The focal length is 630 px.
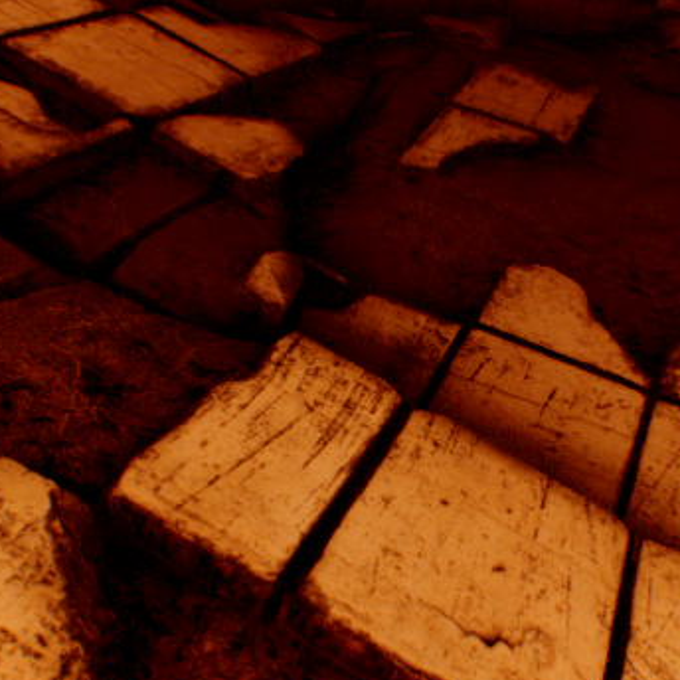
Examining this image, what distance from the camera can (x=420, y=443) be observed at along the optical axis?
4.19 ft

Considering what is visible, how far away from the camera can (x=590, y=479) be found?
1.49m

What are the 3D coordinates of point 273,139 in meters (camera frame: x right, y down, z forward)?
(-0.20, -0.65, 2.19)

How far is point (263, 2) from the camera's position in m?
2.95

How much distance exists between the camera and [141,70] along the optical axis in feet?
7.49

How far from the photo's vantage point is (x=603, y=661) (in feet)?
3.31

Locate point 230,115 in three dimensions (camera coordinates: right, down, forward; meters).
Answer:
(-0.36, -0.76, 2.32)

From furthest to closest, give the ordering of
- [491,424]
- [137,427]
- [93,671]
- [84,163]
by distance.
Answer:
[84,163] → [491,424] → [137,427] → [93,671]

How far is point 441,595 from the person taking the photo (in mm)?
1030

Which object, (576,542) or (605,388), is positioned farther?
(605,388)

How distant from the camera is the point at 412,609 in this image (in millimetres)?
1002

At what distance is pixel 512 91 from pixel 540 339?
145 centimetres

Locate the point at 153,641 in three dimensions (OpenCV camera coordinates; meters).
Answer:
(-0.29, 0.48, 1.01)

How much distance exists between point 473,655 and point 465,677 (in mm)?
39

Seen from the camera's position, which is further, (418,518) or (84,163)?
(84,163)

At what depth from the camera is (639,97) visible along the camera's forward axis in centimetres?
288

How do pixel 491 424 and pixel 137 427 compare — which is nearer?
pixel 137 427

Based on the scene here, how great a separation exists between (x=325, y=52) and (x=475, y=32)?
789mm

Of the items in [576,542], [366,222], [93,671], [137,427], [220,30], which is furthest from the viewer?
[220,30]

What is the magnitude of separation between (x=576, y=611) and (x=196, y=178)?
1597 millimetres

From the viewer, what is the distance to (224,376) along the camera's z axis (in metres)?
1.39

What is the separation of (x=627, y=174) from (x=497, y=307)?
1055mm

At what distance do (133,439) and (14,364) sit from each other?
271 mm
